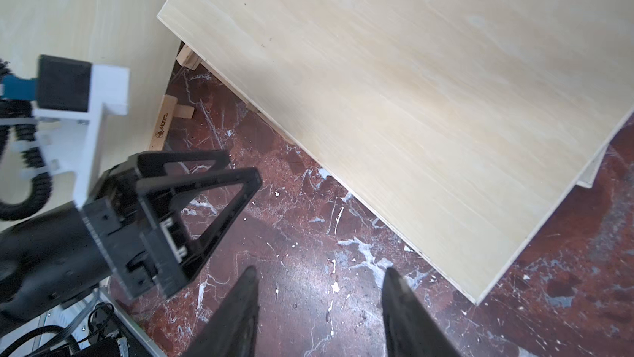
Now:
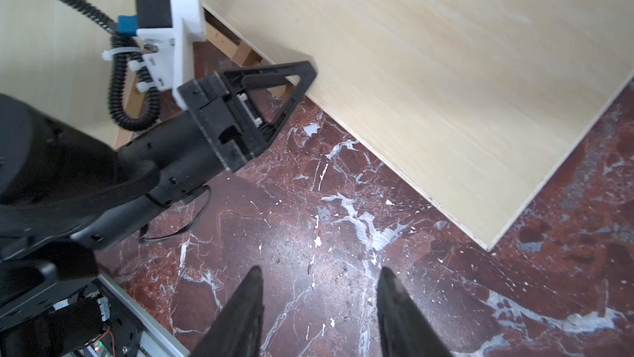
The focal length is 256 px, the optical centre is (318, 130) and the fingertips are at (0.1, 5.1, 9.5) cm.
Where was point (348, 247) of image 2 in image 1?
[367, 294]
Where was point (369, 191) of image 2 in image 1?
[386, 236]
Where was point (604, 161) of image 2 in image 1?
[633, 212]
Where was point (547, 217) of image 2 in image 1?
[576, 270]
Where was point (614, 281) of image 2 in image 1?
out of view
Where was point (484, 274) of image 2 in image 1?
[511, 329]
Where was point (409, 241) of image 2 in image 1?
[430, 291]
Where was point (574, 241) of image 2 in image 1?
[608, 297]
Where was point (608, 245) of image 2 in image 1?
out of view
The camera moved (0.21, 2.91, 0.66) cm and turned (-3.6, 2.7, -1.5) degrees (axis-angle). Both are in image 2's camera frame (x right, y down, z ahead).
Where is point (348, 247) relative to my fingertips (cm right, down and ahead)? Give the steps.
In image 1: (367, 294)
Lens distortion: small, but non-square pixels can throw off triangulation
Estimated depth ≈ 28.7 cm
Right of the camera ≈ 3.4 cm
Down from the camera ≈ 12.2 cm
From the fingertips = (right, down, depth) - fingertips = (3.4, 12.2, 28.7) - (0.1, 5.1, 9.5) = (3.3, 7.1, 19.2) cm
If I closed now, would that point be between the fingertips? no
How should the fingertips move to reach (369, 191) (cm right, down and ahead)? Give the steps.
In image 1: (386, 236)
Lens distortion: small, but non-square pixels can throw off triangulation
Estimated depth ≈ 28.2 cm
Right of the camera ≈ 5.6 cm
Down from the camera ≈ 6.2 cm
From the fingertips = (right, down, depth) - fingertips = (5.6, 6.2, 28.2) - (0.1, 5.1, 9.5) = (5.5, 1.1, 18.7) cm
If I closed now, would that point be between the fingertips? no
